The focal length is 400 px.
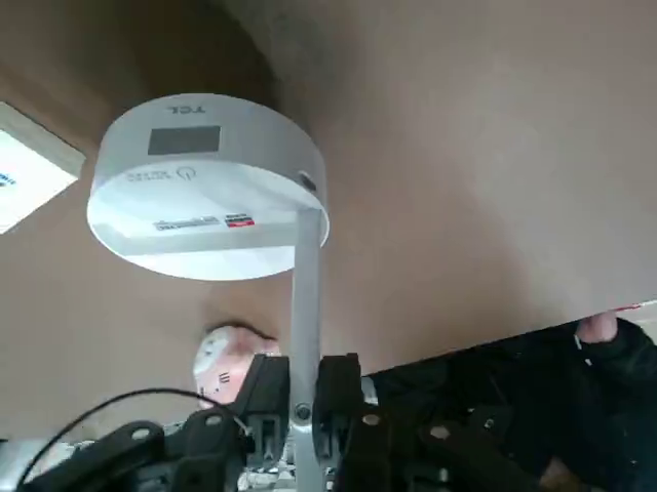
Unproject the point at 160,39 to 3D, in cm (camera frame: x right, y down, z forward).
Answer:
(-8.4, -10.4, 19.3)

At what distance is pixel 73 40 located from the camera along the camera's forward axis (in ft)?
0.624

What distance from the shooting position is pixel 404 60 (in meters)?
0.212

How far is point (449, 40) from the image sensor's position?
0.205 meters

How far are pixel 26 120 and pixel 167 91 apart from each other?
0.266 feet

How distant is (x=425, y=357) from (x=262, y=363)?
48.1 centimetres

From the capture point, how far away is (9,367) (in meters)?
0.492

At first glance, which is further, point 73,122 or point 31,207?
point 31,207

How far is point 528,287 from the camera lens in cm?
43.2

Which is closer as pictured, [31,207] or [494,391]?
[31,207]

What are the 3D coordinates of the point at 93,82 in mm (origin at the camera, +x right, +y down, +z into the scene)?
(-125, -89, 207)

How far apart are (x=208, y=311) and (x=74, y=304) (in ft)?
0.417

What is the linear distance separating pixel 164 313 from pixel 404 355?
0.330m

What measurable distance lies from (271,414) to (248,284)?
273 millimetres

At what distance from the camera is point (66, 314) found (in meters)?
0.399

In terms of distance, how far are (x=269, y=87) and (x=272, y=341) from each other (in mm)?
332

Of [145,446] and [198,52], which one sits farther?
[198,52]

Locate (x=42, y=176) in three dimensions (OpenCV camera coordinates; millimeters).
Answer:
(-170, -43, 232)

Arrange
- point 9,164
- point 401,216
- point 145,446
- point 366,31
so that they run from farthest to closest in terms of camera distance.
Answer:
1. point 401,216
2. point 9,164
3. point 366,31
4. point 145,446

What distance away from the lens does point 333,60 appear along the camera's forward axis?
8.23 inches

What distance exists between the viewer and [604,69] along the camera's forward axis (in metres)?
0.225

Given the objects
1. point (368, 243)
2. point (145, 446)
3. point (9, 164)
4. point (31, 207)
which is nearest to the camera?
point (145, 446)

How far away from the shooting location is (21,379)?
0.526 m
